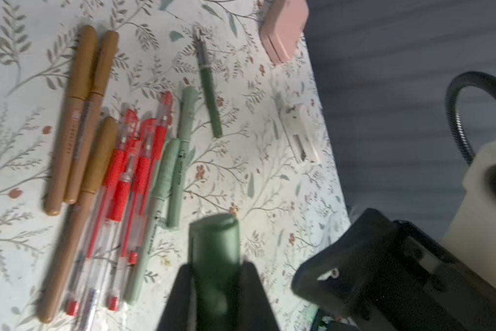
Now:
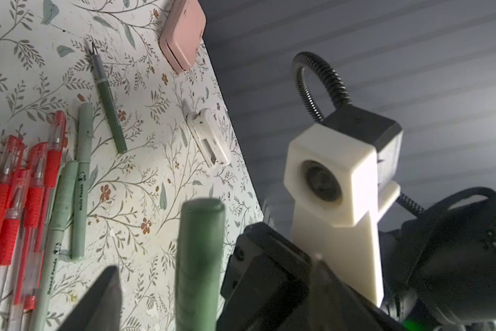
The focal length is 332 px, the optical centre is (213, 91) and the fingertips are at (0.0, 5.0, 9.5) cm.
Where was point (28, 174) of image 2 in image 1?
[140, 145]
